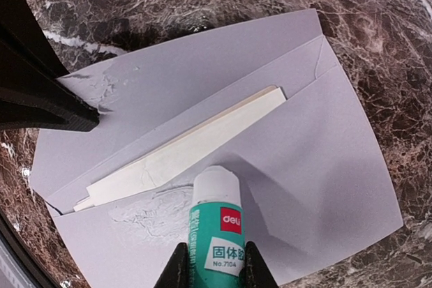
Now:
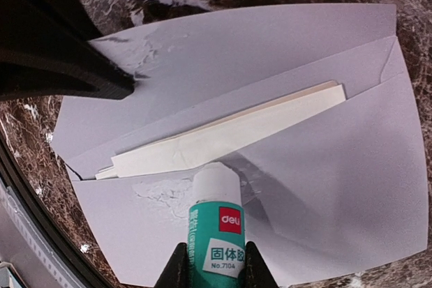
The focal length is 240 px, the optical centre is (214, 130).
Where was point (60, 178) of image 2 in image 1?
[36, 213]
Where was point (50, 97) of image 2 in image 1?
[25, 137]
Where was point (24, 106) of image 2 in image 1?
[1, 144]
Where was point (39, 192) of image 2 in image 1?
[16, 226]
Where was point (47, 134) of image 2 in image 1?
[24, 170]
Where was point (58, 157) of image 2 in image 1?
[34, 193]
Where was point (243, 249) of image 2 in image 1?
on the gripper
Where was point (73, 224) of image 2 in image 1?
[49, 256]
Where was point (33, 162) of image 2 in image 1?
[10, 198]
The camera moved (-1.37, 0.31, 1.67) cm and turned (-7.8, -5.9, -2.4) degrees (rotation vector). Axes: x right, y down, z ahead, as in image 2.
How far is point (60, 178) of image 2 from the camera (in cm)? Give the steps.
Same point in image 1: (36, 213)
Lens distortion: too large to triangulate
Depth by eye ≈ 16.9 cm
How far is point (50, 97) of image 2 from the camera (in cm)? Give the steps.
Same point in image 1: (25, 137)
Lens distortion: too large to triangulate
Depth by eye ≈ 15.5 cm
